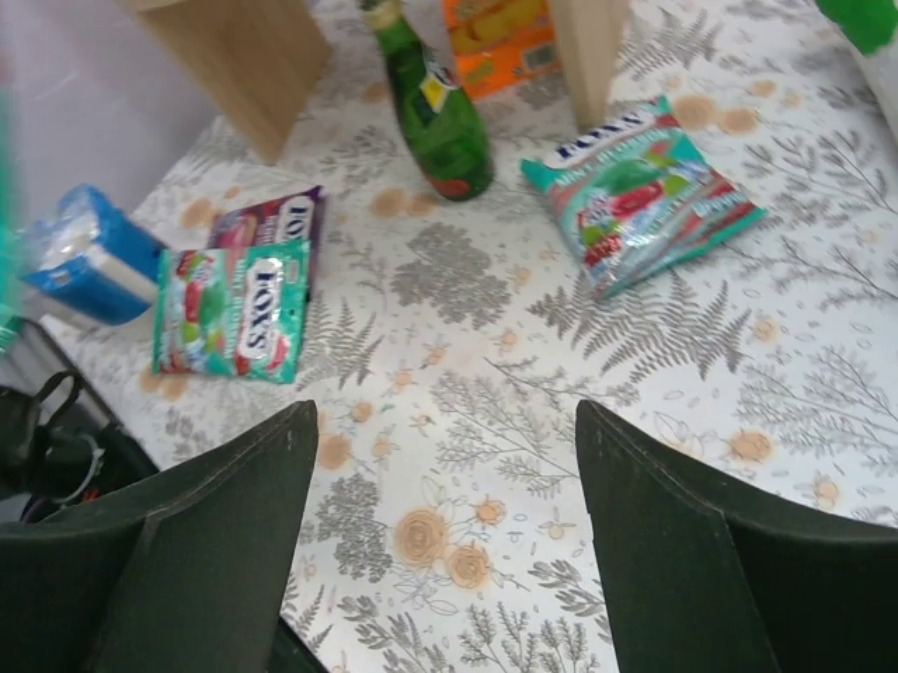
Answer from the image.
Locate the green bottle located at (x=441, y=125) first; is the teal candy bag located at (x=232, y=304) on its left or right side in the image?
left
Will the fingertips stop short of the green bottle if the gripper is pushed forward 8.6 in? True or false?
True.
Toward the teal candy bag located at (x=232, y=304) in the image: is the green bottle moved up or down?
down
